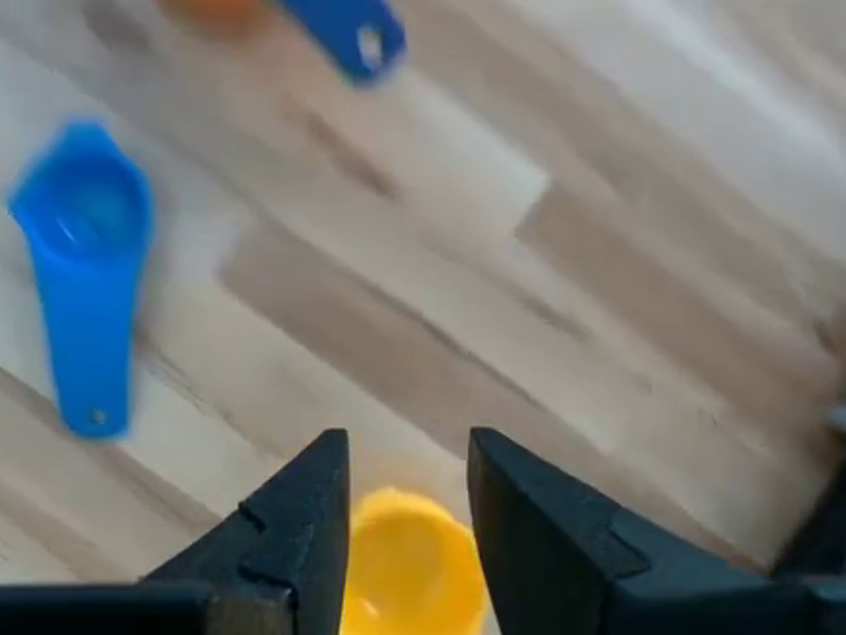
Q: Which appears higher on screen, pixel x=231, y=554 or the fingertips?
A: the fingertips
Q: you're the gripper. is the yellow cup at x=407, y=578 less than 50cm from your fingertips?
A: yes
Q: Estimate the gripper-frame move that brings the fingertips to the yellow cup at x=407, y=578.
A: 1.3cm right, 14.8cm down, 13.8cm forward
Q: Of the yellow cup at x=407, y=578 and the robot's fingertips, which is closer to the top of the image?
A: the robot's fingertips
